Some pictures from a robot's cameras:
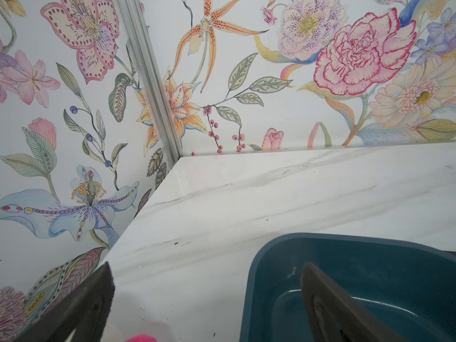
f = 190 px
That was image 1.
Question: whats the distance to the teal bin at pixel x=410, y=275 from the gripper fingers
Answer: It measures 18.1 centimeters.

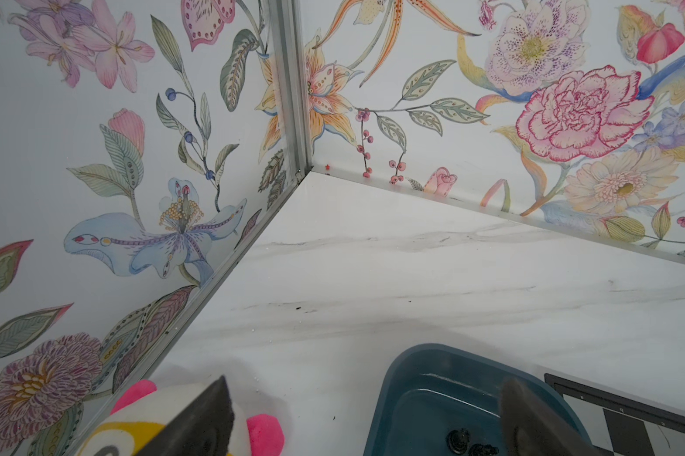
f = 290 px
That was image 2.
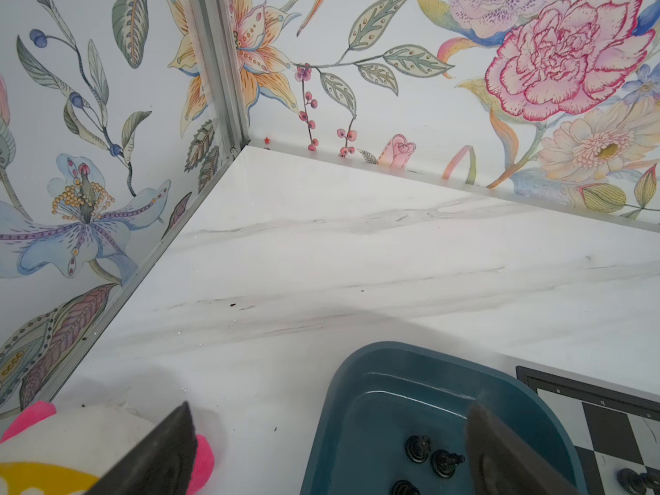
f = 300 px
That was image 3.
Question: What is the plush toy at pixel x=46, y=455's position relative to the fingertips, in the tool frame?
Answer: The plush toy at pixel x=46, y=455 is 15.9 centimeters to the left, 8.4 centimeters down and 4.4 centimeters forward.

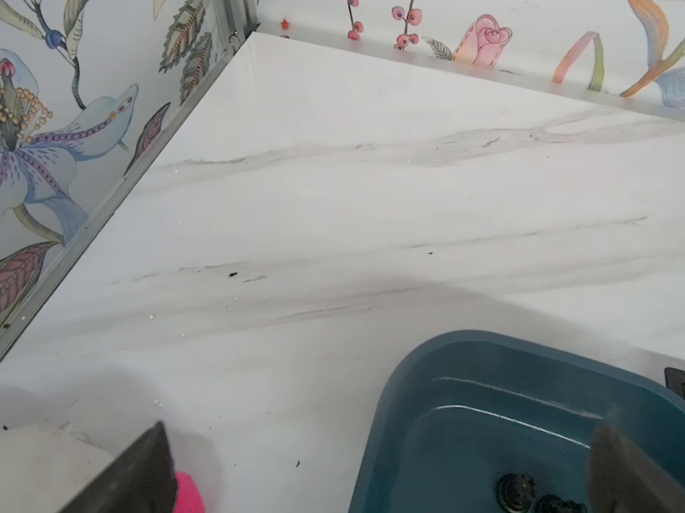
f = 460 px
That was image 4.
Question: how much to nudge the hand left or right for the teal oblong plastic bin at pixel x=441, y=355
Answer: 3.2 centimeters to the right, approximately.

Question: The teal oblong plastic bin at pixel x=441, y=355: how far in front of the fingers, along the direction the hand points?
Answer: The teal oblong plastic bin at pixel x=441, y=355: 11.0 centimeters.

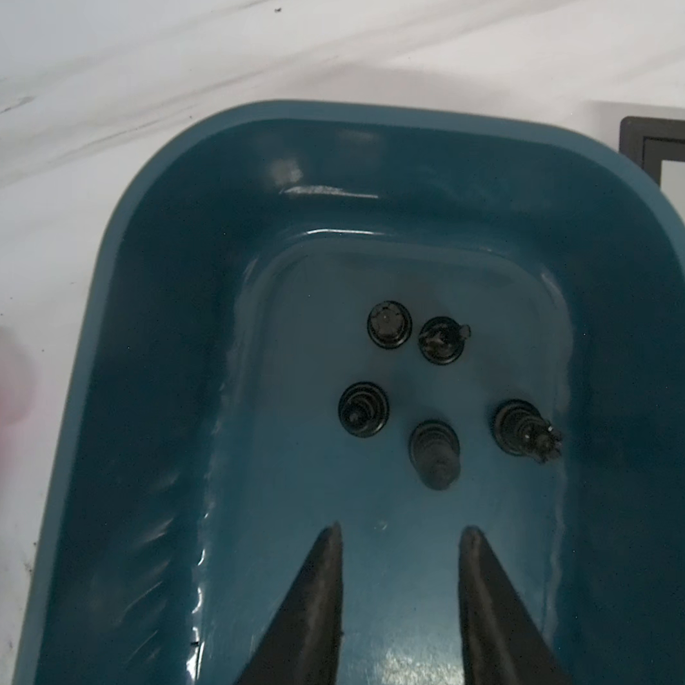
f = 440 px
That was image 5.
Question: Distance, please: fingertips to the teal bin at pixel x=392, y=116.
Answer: approx 10.5 centimeters

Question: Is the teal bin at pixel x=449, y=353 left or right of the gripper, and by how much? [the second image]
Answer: Around 7.8 centimeters to the right.

